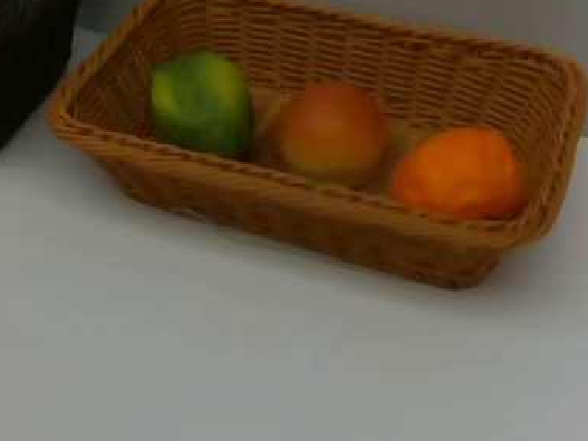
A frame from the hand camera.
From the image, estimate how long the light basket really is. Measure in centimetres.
28.2
